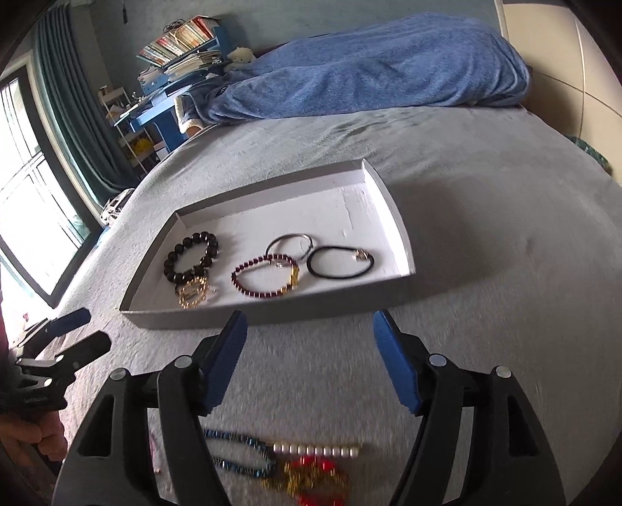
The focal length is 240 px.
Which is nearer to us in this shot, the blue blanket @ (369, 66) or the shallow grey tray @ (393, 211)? shallow grey tray
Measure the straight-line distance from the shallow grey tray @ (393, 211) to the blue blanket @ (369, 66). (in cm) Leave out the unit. 71.7
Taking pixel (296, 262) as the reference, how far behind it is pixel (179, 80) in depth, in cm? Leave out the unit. 63.8
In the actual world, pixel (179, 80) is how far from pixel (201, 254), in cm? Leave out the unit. 121.0
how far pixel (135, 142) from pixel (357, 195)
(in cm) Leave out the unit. 219.9
